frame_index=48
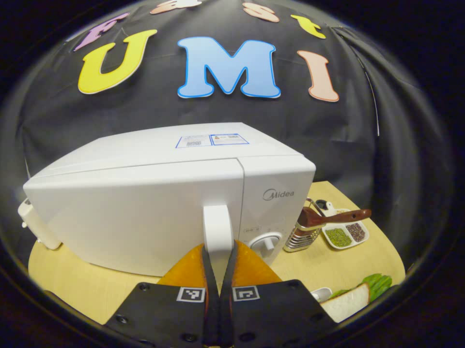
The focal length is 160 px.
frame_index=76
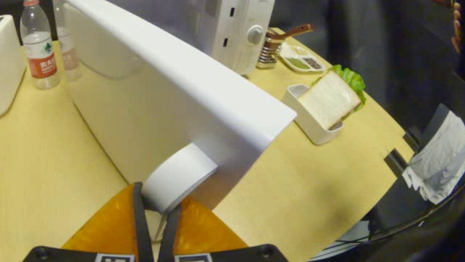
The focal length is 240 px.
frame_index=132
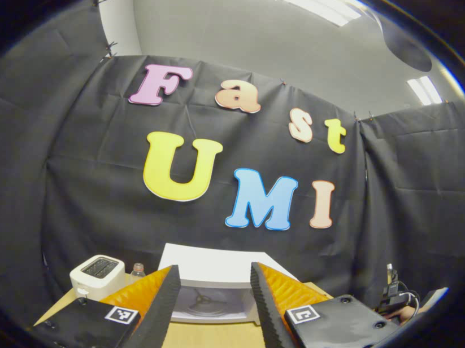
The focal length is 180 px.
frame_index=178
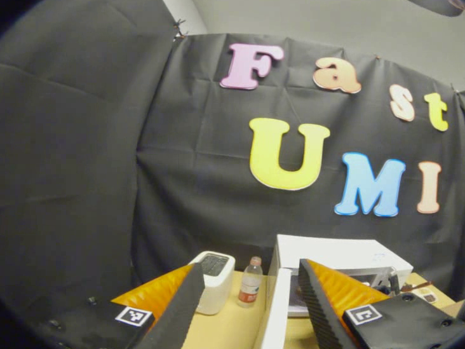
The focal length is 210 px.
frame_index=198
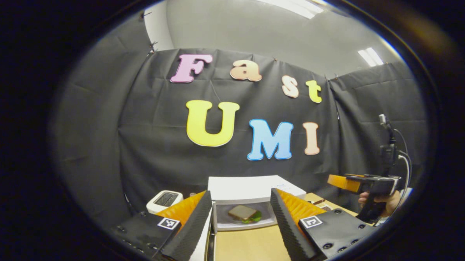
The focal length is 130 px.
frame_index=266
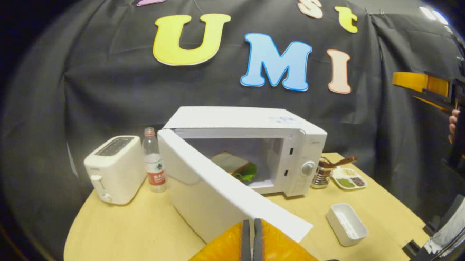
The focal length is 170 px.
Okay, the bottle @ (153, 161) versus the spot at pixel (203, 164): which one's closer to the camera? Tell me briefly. The nearer one is the spot at pixel (203, 164).
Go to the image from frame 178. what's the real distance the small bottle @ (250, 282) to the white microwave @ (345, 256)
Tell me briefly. Roughly 31.8 centimetres in a straight line.
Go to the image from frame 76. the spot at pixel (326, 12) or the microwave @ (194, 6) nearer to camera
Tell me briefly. It's the microwave @ (194, 6).
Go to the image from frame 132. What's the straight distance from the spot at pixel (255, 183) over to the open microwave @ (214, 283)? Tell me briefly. 57.9 centimetres
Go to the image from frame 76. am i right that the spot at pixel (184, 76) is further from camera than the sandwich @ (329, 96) nope
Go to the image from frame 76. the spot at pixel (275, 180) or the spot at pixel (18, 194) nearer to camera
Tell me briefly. The nearer one is the spot at pixel (18, 194).
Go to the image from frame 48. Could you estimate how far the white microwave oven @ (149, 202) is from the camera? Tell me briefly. 12.1 centimetres.
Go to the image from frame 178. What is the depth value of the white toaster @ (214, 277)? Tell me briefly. It's roughly 51.3 centimetres from the lens.
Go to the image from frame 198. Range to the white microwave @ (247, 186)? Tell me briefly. Its depth is about 52.2 centimetres.
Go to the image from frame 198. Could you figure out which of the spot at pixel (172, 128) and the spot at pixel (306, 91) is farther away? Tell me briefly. Farther: the spot at pixel (306, 91)
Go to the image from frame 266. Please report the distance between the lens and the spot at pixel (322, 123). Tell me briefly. Roughly 82.8 centimetres from the viewpoint.
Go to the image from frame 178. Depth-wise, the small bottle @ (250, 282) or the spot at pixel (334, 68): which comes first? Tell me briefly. the small bottle @ (250, 282)
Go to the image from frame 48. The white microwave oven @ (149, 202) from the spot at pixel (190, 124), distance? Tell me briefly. Estimated: 40.3 centimetres.
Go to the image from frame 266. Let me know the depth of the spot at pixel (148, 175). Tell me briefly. The depth is 48.8 centimetres.
